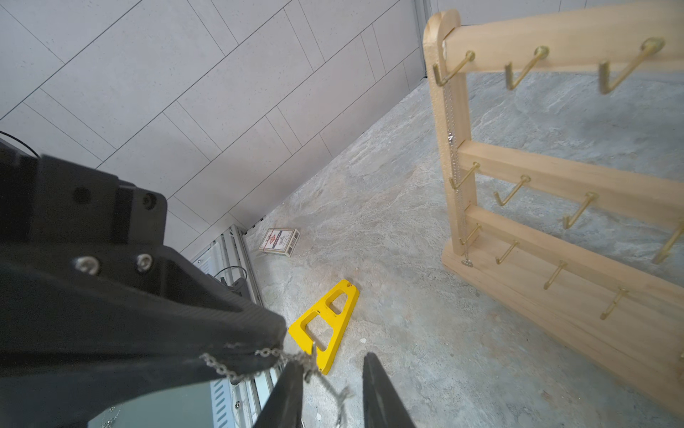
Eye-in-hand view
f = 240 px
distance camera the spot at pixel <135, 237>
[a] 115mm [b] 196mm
[a]
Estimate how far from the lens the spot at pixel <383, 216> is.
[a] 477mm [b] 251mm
[a]
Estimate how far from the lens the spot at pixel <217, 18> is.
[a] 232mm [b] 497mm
[b]
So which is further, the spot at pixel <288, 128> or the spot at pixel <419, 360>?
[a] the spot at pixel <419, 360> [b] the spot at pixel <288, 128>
[b]
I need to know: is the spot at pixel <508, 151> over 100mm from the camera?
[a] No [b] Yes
[b]
